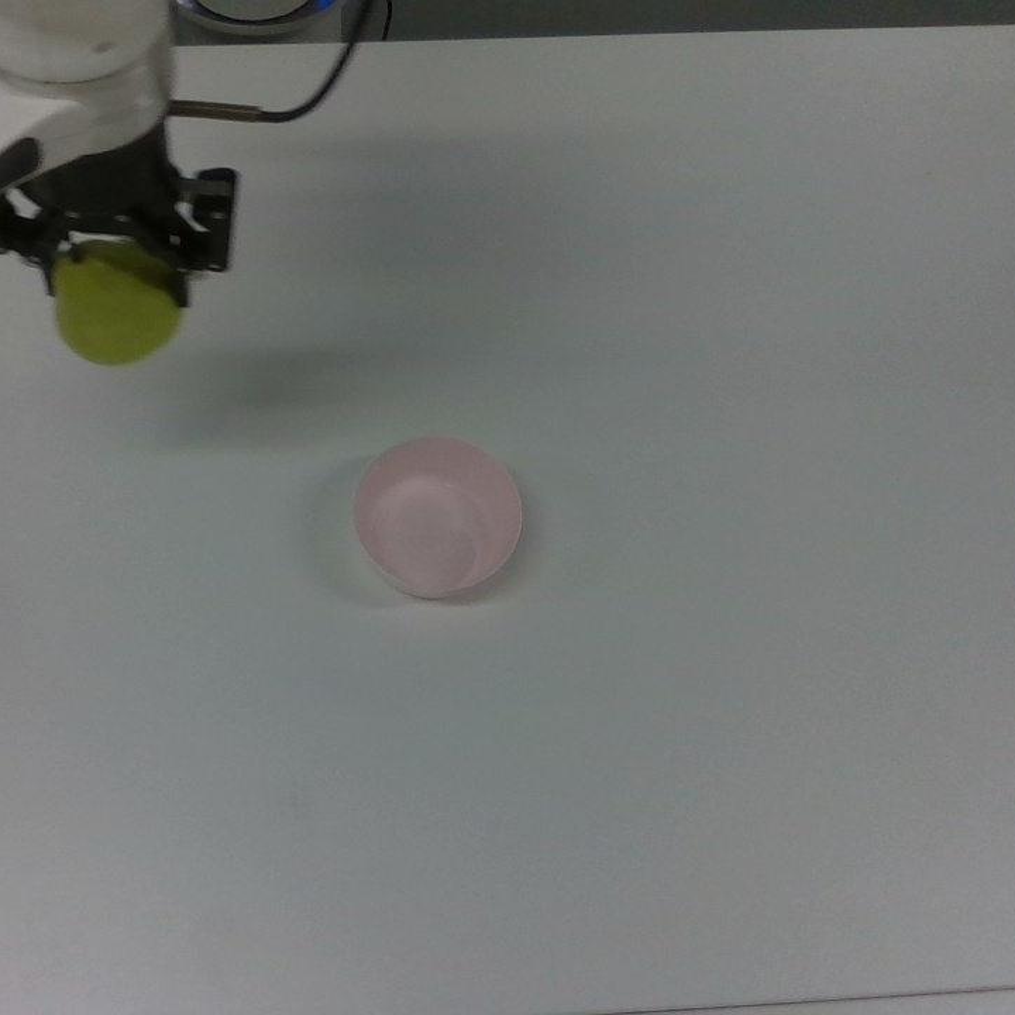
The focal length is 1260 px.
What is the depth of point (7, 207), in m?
0.691
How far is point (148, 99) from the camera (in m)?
0.558
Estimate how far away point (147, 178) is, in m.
0.613
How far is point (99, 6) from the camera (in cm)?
49.6
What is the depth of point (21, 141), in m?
0.534
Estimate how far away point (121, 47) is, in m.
0.519
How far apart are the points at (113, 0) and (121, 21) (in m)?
0.014
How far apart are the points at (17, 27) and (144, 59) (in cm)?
5.6
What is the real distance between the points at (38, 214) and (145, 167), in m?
0.116
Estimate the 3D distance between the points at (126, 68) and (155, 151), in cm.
7.8
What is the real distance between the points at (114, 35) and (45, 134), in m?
0.054
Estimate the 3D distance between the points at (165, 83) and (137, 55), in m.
0.038
